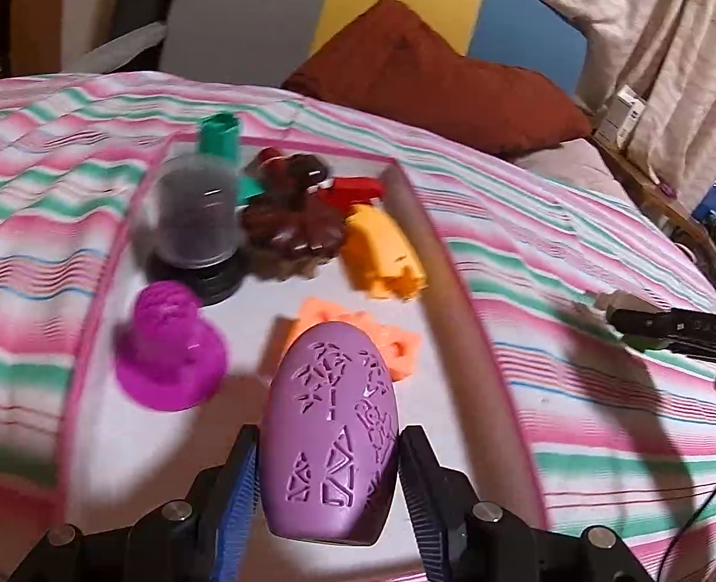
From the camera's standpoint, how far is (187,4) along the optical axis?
2.424 feet

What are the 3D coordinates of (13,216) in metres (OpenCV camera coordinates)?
(-0.246, -0.062, 0.205)

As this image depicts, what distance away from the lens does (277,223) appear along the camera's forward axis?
0.209 meters

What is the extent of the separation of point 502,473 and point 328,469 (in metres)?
0.111

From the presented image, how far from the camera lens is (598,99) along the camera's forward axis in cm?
113.1

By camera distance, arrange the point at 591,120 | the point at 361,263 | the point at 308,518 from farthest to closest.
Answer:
the point at 591,120 → the point at 361,263 → the point at 308,518

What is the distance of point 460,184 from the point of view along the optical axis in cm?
40.2

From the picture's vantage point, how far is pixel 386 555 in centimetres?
13.6

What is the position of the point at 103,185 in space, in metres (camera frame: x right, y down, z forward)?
(-0.189, -0.085, 0.250)

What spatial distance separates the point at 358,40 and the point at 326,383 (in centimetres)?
60.5

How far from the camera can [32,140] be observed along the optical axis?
0.267 metres

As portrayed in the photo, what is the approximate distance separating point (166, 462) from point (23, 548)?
7.8cm

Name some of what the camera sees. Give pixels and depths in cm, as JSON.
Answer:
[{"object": "orange block", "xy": [392, 343], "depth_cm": 19.2}, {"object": "rust-red pillow", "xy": [437, 77], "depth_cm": 55.8}, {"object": "yellow block", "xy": [382, 252], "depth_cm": 23.5}, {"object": "pink-rimmed tray", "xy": [424, 239], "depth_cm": 26.8}]

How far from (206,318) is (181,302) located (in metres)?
0.046

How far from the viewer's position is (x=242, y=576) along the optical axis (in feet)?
0.378

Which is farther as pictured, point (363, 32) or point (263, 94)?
point (363, 32)

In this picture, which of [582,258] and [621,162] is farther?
[621,162]

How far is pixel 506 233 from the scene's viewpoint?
0.364 metres
